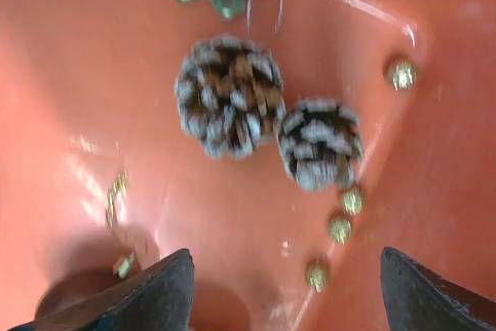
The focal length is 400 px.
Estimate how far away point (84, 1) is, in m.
0.166
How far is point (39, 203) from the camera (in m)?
0.196
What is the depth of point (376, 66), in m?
0.194
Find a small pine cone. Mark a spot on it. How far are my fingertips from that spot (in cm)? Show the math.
Where the fingertips would meet: at (284, 261), depth ~ 14.9 cm
Small pine cone: at (229, 85), depth ~ 14.7 cm
Ahead = object depth - fingertip depth = 14.7 - 14.9 = -0.2 cm
Right of the fingertips ~ -2.0 cm
Down from the fingertips ~ -6.4 cm
Straight-line distance = sqrt(ahead**2 + right**2 + down**2) = sqrt((-0.2)**2 + (-2.0)**2 + (-6.4)**2) = 6.7 cm
